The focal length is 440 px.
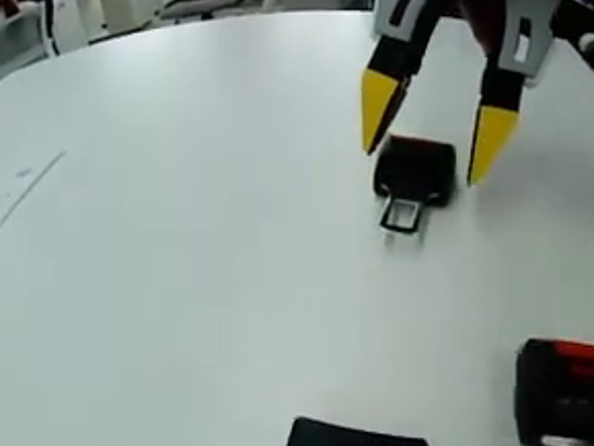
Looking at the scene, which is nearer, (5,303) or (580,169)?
(5,303)

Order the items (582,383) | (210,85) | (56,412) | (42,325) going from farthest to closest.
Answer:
(210,85)
(42,325)
(56,412)
(582,383)

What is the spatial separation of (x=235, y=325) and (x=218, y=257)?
51 mm

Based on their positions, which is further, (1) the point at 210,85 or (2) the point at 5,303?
(1) the point at 210,85

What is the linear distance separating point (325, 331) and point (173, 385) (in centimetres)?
7.8

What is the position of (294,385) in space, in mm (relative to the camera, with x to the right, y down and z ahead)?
(-2, 71, 183)

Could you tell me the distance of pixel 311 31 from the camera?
571 millimetres

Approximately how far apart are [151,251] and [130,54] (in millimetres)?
502

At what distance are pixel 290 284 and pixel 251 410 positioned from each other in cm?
7.3

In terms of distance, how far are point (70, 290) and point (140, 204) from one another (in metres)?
0.082

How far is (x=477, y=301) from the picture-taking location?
20.6 cm

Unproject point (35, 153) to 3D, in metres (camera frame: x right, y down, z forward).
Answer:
(-0.285, -0.091, 0.415)

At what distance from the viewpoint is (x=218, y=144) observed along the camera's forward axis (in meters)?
0.348

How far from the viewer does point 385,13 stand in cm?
22.9

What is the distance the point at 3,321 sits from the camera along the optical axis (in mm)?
237

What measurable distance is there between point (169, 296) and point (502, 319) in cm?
17.7

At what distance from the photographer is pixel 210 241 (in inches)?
10.28

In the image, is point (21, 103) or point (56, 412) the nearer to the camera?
point (56, 412)

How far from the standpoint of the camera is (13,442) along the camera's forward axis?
0.173m

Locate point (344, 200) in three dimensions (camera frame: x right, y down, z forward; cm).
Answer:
(3.0, -1.5, 27.5)

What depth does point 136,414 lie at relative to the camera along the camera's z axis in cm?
18.0

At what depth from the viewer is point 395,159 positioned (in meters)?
0.264

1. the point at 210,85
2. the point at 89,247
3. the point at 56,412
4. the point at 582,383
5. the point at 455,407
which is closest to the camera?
the point at 582,383
